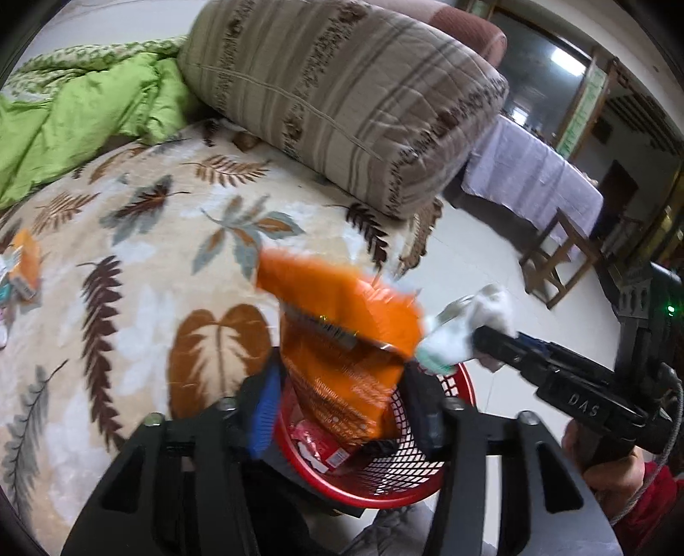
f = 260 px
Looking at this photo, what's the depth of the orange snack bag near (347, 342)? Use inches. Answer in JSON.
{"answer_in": 3}
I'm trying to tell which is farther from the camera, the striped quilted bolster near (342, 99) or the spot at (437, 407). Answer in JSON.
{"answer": "striped quilted bolster near (342, 99)"}
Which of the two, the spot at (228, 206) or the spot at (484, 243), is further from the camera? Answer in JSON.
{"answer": "spot at (484, 243)"}
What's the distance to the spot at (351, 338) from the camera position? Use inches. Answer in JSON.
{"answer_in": 3}
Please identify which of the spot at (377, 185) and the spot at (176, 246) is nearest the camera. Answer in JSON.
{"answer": "spot at (176, 246)"}
